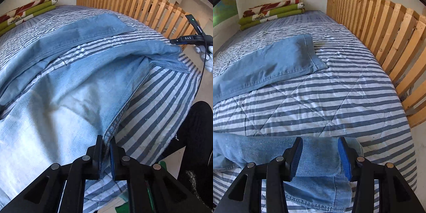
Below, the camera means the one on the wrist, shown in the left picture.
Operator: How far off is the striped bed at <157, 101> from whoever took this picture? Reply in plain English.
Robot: The estimated depth of the striped bed at <157, 101> from the camera is 8.8 inches.
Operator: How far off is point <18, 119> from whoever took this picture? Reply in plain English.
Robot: The estimated depth of point <18, 119> from the camera is 4.7 inches.
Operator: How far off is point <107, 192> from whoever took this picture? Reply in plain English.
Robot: The estimated depth of point <107, 192> from the camera is 4.8 inches.
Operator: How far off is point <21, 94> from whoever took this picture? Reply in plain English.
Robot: The estimated depth of point <21, 94> from the camera is 7.2 inches.
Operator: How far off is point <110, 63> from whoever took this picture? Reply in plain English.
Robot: The estimated depth of point <110, 63> from the camera is 9.0 inches.
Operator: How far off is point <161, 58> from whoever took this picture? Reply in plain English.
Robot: The estimated depth of point <161, 58> from the camera is 11.4 inches.
